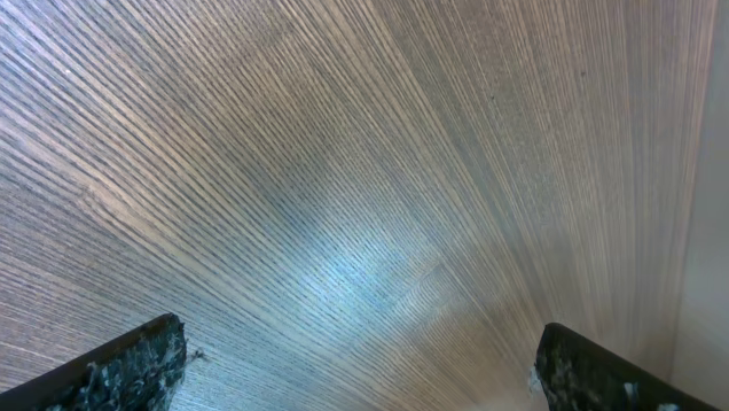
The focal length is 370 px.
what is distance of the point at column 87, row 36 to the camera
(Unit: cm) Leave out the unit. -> 11.4
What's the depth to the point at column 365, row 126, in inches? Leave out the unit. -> 6.8
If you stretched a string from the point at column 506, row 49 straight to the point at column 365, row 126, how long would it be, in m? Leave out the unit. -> 0.091
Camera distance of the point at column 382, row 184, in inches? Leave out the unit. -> 7.6
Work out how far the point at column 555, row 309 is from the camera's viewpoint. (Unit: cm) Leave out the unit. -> 35.7
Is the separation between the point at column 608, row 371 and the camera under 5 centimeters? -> no
